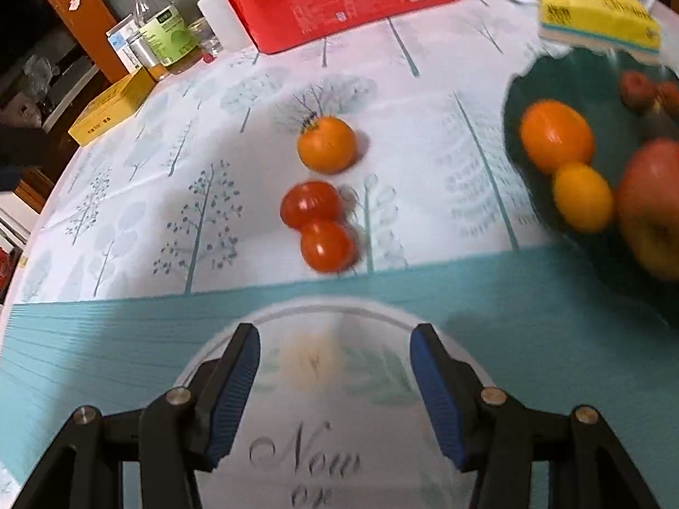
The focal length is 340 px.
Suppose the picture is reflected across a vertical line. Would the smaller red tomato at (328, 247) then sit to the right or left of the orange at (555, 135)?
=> right
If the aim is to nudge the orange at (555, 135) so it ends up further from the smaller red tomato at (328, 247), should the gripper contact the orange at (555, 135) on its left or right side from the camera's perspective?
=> left
